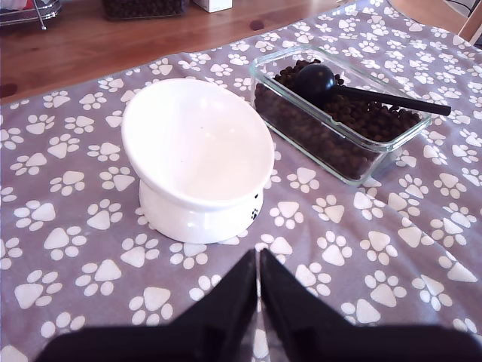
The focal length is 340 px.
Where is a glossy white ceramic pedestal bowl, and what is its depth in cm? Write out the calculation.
Location: (197, 144)
Endpoints: (179, 78), (225, 239)
Size in pixels = √((225 − 179)² + (239 − 78)²) = 167 px
Physical size ≈ 14.9 cm
Depth = focal length × physical size / size in pixels = 340 × 14.9 / 167 = 30.3 cm
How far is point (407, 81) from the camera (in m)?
0.524
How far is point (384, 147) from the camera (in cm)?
30.8
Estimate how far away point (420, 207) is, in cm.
34.9
